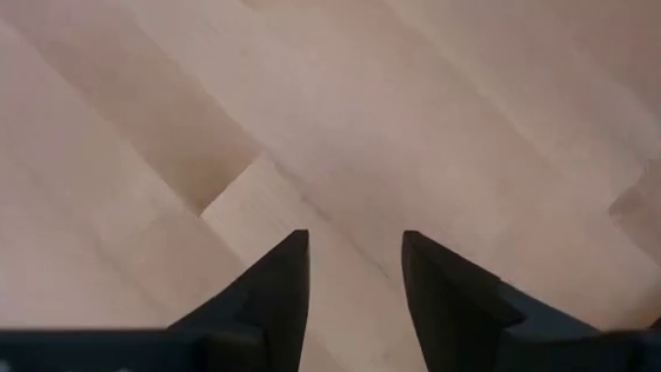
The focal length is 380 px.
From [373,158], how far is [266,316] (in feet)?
0.431

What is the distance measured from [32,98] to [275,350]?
8.32 inches

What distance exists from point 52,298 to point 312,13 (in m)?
0.199

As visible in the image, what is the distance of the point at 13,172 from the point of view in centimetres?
19.7

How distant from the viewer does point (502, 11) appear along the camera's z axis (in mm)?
177

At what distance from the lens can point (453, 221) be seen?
181mm

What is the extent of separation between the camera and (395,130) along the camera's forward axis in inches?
7.18

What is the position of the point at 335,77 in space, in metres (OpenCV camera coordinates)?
(0.002, -0.053, 0.184)

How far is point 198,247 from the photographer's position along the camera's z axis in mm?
191

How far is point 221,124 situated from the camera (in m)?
0.188

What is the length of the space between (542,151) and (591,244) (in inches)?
1.91

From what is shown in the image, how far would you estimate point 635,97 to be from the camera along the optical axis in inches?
6.82

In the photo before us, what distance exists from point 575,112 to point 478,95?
4.5 centimetres

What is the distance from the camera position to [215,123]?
188mm

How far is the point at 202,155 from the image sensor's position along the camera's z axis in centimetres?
18.9

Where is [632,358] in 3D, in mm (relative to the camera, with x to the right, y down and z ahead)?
(29, 17, 37)

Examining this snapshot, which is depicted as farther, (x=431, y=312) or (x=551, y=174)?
(x=551, y=174)

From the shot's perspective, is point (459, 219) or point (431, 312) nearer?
point (431, 312)

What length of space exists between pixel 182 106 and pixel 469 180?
0.476 ft

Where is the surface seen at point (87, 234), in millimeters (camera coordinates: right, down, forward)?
(-126, 25, 195)
